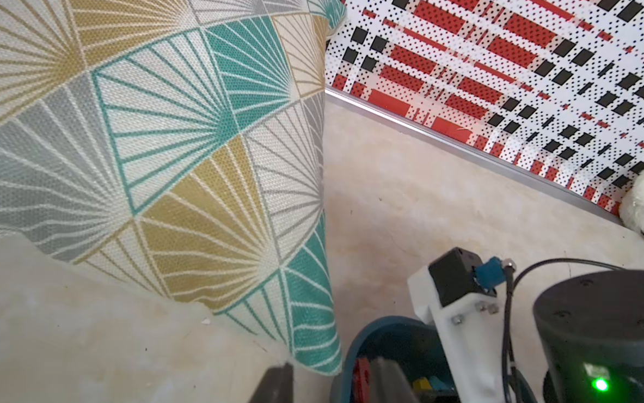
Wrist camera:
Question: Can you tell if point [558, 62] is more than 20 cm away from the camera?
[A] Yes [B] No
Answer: A

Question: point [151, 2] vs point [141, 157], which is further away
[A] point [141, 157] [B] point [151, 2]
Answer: B

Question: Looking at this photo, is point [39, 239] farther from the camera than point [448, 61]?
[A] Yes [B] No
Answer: B

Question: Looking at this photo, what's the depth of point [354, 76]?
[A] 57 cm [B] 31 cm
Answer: A

